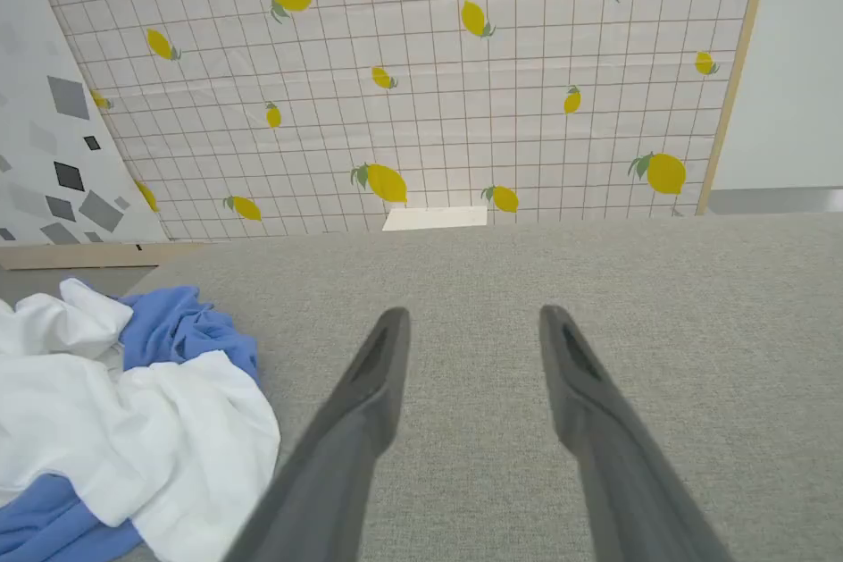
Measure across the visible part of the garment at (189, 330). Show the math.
Physical size ≈ 8.5 cm
Opposite edges: (126, 325), (249, 335)
Size in pixels = sqrt((249 - 126)^2 + (335 - 325)^2) = 123 px
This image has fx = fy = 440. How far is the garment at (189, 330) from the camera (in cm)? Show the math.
Distance = focal length * physical size / size in pixels = 440 * 8.5 / 123 = 30.4 cm
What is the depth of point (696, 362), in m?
0.270
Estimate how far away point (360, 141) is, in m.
0.898
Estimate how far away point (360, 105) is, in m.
0.854
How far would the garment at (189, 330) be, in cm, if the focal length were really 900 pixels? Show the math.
Distance = focal length * physical size / size in pixels = 900 * 8.5 / 123 = 62.2 cm
